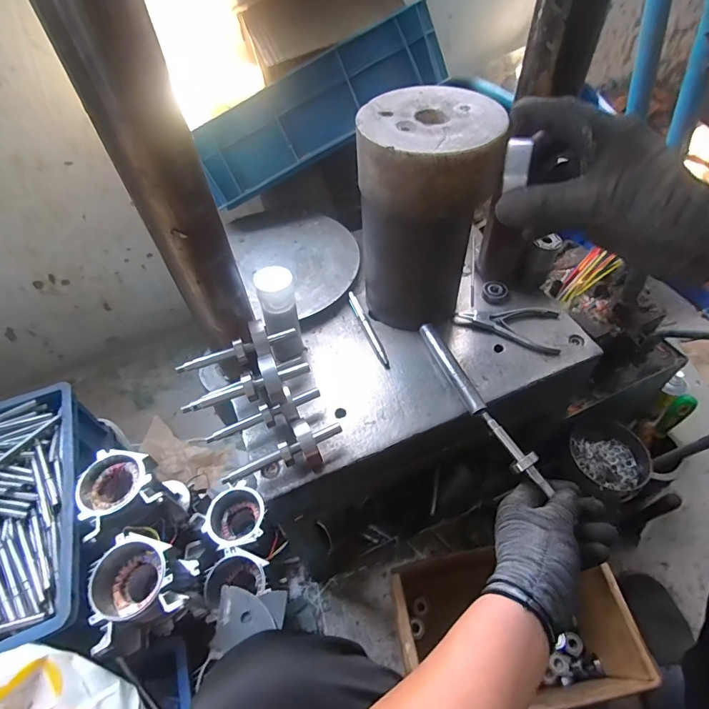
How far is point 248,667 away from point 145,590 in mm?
356

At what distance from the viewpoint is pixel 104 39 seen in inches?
10.67

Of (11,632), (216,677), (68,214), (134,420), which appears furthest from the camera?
(134,420)

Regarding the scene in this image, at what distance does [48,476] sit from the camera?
0.654m

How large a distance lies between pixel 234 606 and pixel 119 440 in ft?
1.380

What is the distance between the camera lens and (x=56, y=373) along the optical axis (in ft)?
3.681

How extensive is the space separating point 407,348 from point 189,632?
1.744 ft

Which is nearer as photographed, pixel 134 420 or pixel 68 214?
pixel 68 214

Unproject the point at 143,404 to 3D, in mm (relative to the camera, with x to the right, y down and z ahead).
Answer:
(-521, 122, 1045)

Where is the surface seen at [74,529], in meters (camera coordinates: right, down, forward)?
(-0.401, 0.252, 0.608)

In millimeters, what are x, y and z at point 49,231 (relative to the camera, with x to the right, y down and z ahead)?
(-639, -258, 888)

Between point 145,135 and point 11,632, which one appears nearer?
point 145,135

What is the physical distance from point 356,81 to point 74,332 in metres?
0.901

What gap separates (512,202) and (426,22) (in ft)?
1.688

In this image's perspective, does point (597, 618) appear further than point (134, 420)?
No

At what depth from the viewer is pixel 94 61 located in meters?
0.274

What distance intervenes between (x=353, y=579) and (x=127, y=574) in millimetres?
390

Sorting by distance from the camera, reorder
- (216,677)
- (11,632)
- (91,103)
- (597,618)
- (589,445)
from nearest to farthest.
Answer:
(91,103) → (216,677) → (11,632) → (597,618) → (589,445)

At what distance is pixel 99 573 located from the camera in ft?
1.896

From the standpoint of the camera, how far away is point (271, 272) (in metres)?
0.486

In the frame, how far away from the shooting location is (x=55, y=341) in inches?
41.83

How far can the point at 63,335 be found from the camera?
3.489ft

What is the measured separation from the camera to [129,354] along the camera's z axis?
1160mm
